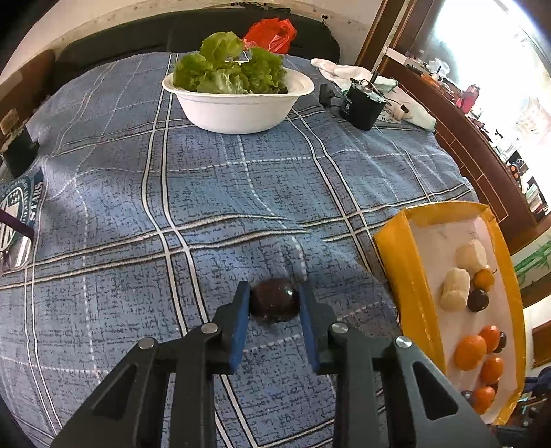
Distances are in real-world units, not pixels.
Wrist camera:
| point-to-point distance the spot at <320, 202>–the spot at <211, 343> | 5.5 in |
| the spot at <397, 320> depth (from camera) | 5.3 in |
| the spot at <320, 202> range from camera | 6.9 in |
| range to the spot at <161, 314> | 4.3 in |
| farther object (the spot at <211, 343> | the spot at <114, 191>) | the spot at <114, 191> |
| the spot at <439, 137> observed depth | 26.6 in |
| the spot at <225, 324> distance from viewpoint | 3.3 in |
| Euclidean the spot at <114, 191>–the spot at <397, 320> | 9.1 in |
